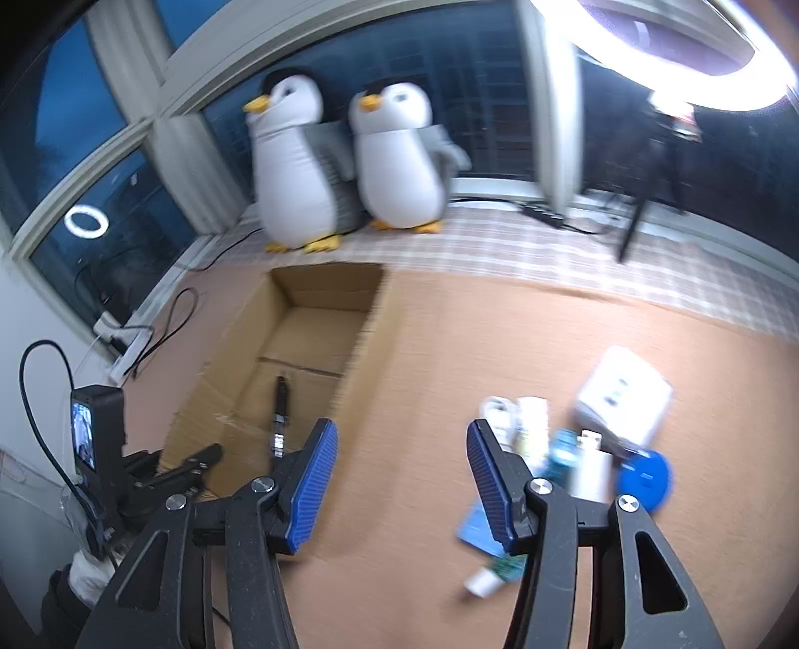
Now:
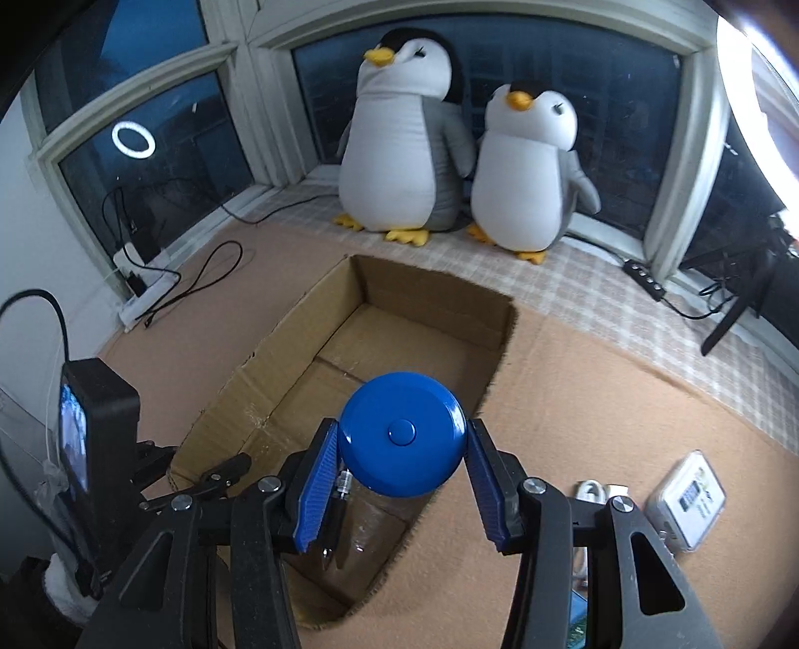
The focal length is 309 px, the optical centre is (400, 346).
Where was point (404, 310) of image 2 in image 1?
[320, 303]
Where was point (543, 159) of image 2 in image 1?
[403, 142]
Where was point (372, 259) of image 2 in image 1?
[284, 268]
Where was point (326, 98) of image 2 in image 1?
[239, 145]
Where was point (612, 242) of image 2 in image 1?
[506, 192]
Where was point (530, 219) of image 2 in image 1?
[411, 197]
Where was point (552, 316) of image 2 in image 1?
[448, 271]
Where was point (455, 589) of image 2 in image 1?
[391, 520]
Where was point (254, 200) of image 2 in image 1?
[202, 250]
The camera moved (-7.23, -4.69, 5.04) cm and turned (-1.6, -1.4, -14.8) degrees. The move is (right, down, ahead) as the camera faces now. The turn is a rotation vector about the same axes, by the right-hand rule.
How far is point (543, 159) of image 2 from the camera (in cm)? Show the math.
Same point in image 1: (403, 142)
Lens distortion: too large to triangulate
Depth ≈ 24.6 cm
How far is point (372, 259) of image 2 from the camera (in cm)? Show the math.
Same point in image 1: (284, 268)
Lens distortion: too large to triangulate
Depth ≈ 27.5 cm
